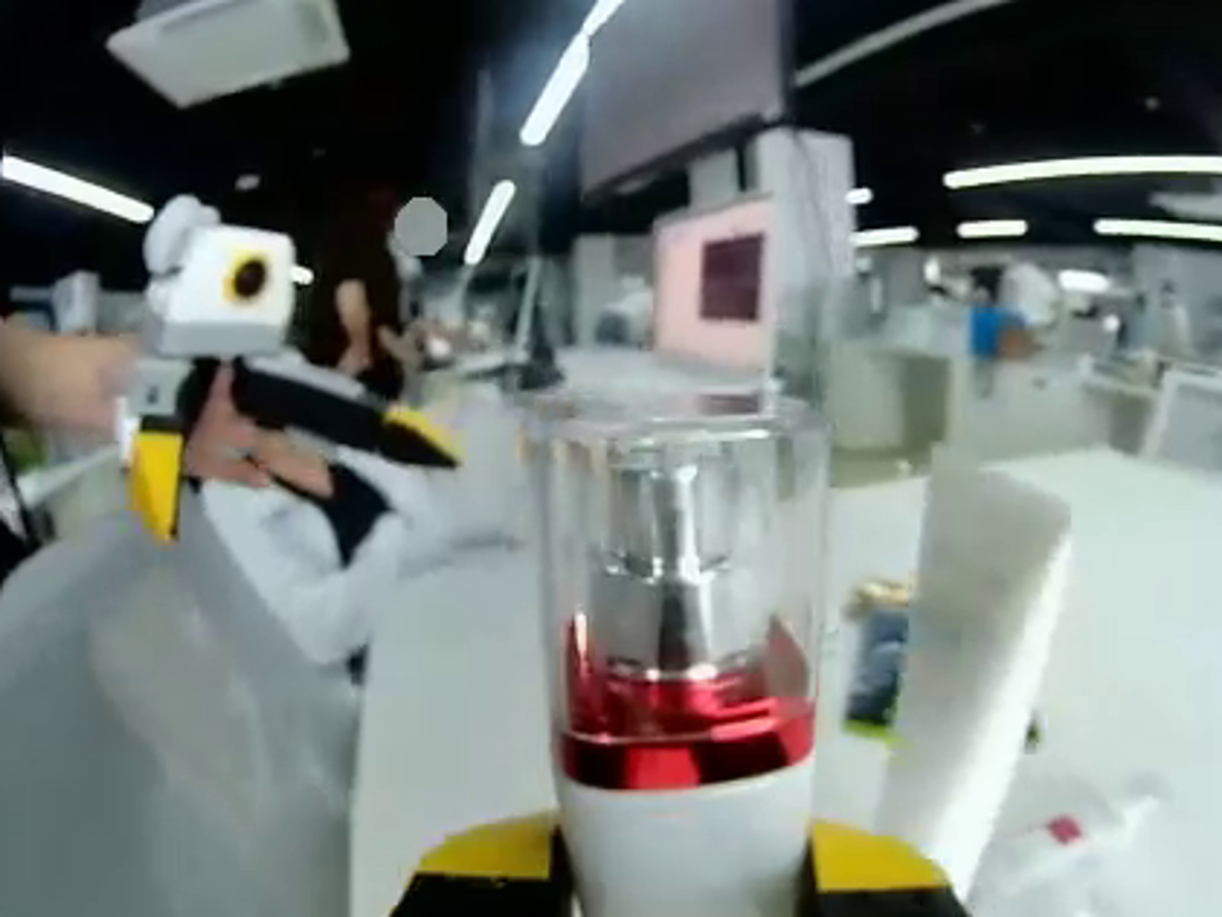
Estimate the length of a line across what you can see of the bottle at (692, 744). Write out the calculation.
Actual span ≈ 3.6 cm
Edges: (552, 744), (811, 744)
Span in the image = 811 − 552 = 259 px
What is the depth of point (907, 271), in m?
4.51
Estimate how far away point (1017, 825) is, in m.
0.24
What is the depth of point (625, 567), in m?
0.07
